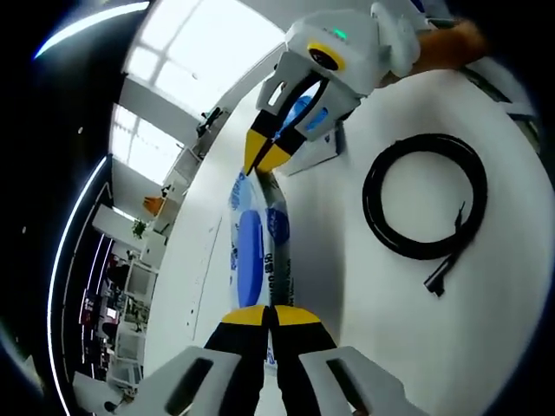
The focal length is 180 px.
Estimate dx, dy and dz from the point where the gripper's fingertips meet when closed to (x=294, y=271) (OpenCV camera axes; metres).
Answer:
(0.026, 0.007, 0.077)

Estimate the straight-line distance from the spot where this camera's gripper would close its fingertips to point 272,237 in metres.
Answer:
0.04

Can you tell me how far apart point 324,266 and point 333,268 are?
0.035 feet

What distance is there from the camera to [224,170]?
1.952ft

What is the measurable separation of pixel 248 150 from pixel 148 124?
3672 millimetres

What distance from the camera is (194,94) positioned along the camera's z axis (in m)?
2.01

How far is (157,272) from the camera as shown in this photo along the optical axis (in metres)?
2.03

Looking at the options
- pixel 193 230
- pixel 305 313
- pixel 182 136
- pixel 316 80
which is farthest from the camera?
pixel 182 136

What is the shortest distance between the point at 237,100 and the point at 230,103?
0.377 feet

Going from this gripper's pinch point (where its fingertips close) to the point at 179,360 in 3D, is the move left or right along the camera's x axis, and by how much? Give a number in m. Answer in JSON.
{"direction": "left", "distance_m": 0.031}

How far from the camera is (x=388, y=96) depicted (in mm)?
197

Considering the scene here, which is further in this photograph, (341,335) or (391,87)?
(391,87)

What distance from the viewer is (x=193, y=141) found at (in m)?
2.78

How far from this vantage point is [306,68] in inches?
4.58

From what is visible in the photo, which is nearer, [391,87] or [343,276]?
[343,276]

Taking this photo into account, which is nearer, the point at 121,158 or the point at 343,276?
the point at 343,276

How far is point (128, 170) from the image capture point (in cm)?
358.8

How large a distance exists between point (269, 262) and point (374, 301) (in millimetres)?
94

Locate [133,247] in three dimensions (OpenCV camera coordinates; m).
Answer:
(-4.135, 0.792, 4.270)

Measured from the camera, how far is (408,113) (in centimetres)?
16.3

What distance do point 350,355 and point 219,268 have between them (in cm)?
30.7

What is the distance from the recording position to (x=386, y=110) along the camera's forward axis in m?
0.19

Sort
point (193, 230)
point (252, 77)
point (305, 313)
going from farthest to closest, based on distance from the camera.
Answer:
point (252, 77) > point (193, 230) > point (305, 313)

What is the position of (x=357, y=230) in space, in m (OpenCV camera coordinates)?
(0.082, 0.009, 0.166)

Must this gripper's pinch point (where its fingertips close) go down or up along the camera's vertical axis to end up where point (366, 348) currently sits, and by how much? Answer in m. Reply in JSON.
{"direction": "down", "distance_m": 0.052}

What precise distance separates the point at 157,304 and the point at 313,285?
725 mm

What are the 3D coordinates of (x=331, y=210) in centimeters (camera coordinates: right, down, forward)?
(6.6, -1.2, 20.0)
